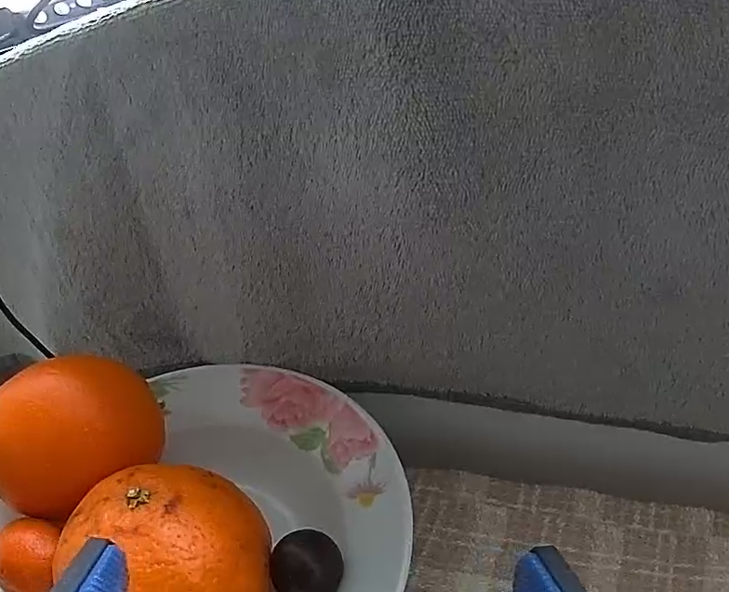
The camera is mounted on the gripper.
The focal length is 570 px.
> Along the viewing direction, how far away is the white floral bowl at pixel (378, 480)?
About 7.4 inches from the camera.
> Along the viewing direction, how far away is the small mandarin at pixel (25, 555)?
About 6.2 inches from the camera.
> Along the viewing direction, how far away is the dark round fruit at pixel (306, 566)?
About 6.3 inches from the camera.
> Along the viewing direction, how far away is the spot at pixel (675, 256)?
About 6.1 inches from the camera.
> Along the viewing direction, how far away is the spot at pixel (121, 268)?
About 9.4 inches from the camera.
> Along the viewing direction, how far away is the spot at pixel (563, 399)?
About 8.0 inches from the camera.
